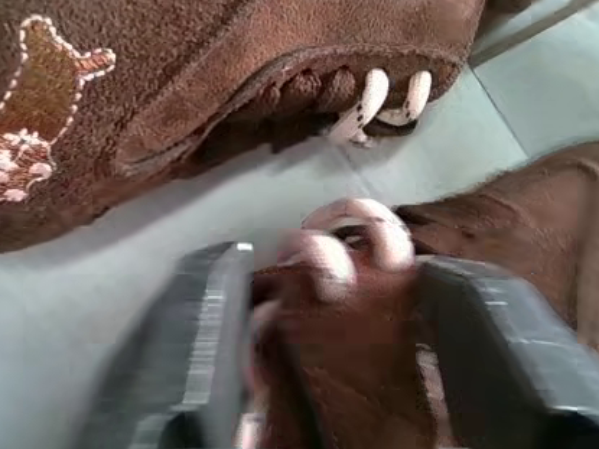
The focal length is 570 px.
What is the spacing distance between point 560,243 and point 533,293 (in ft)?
0.110

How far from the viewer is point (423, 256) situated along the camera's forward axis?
4.20 inches

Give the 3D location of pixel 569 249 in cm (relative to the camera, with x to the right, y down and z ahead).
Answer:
(5.3, 0.5, 11.2)

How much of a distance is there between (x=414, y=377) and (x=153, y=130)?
0.208ft

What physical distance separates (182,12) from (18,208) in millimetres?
44

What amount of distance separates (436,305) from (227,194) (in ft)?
0.270

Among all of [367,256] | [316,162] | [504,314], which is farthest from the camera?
[316,162]

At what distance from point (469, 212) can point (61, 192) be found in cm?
8.0

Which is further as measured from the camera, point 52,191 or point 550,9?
point 550,9

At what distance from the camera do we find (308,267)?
0.340ft

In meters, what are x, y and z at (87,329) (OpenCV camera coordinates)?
(-0.051, 0.025, 0.136)

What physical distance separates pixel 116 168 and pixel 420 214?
6.2cm

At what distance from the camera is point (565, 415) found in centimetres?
6.1

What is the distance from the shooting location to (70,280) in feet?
0.446

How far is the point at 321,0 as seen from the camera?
116 mm

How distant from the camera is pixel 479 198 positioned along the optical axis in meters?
0.122

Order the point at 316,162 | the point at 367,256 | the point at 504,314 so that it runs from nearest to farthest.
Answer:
the point at 504,314 < the point at 367,256 < the point at 316,162

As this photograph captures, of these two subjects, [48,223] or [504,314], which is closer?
[504,314]

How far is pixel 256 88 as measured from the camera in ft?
0.377

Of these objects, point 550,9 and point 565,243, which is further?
point 550,9

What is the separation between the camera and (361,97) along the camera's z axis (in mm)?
141

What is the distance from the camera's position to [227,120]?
130 millimetres

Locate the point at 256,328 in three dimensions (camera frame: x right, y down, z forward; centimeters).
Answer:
(-0.8, 1.8, 9.9)
